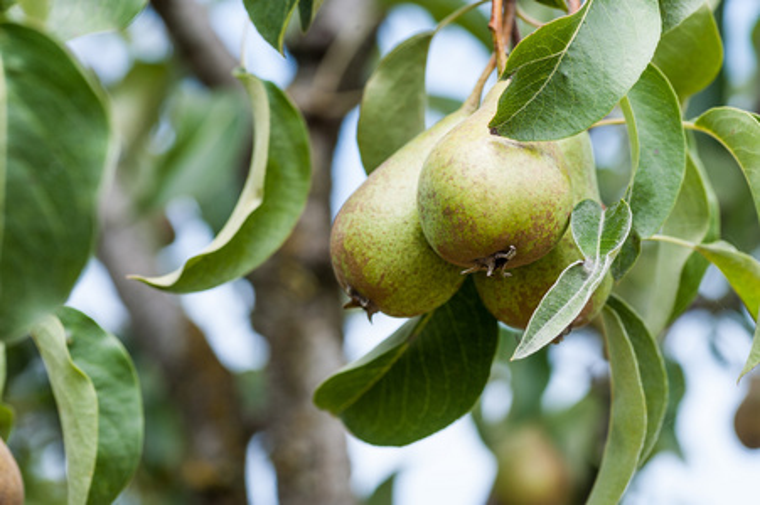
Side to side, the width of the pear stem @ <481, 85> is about 0.4 centimetres.
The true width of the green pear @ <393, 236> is 6.5 centimetres.
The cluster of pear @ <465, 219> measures 9.5 centimetres across.
